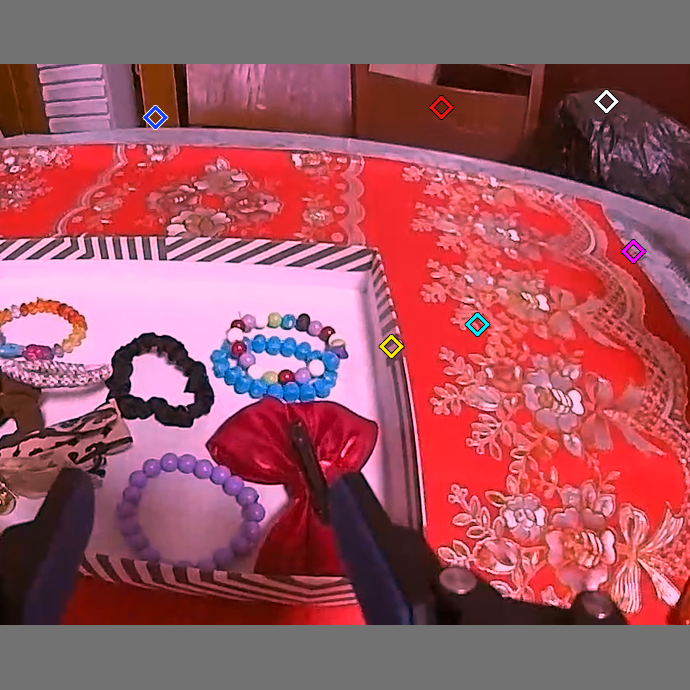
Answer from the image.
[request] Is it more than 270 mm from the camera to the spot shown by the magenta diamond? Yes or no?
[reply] Yes.
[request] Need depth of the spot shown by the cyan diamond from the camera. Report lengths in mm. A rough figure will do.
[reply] About 355 mm.
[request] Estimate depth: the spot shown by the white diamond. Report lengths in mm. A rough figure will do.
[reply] About 701 mm.
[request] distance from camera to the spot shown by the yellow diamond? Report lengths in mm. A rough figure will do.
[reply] About 282 mm.
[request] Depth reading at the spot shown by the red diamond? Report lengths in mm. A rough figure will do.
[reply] About 862 mm.
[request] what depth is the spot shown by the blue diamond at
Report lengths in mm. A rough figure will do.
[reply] About 1026 mm.
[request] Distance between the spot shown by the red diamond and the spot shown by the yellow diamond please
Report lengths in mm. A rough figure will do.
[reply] About 747 mm.
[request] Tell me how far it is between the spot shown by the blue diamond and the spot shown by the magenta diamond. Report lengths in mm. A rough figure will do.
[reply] About 1018 mm.
